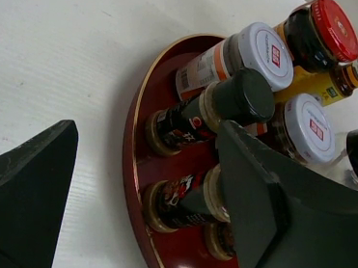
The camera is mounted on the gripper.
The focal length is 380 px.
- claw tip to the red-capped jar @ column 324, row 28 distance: 23 centimetres
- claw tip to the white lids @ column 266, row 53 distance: 19 centimetres
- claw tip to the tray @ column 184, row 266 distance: 19 centimetres
